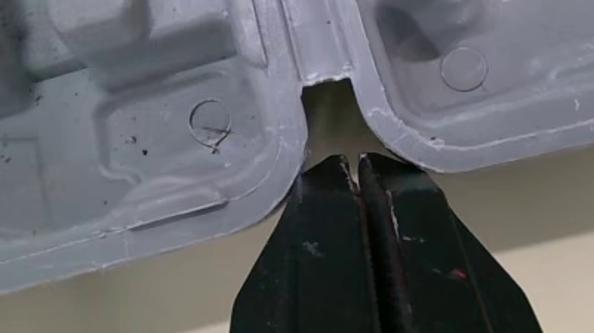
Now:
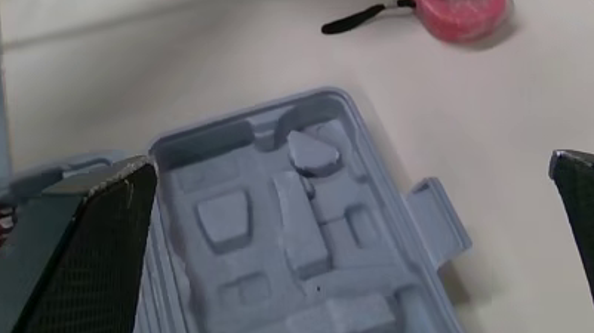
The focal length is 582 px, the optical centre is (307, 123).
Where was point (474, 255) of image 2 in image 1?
out of view
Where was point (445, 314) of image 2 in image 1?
out of view
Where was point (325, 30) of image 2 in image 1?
out of view
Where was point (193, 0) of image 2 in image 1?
out of view
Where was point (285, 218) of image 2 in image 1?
out of view
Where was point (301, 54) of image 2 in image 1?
out of view
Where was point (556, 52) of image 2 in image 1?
out of view
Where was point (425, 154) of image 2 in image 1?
out of view
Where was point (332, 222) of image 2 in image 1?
out of view
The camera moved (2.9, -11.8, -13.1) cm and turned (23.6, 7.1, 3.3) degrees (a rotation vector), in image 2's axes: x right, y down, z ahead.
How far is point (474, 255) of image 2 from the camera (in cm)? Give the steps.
Match in image 1: out of view, so can't triangulate
Depth by eye: about 28.9 cm
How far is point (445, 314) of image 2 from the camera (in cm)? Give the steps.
Match in image 1: out of view, so can't triangulate
Depth by eye: about 25.6 cm
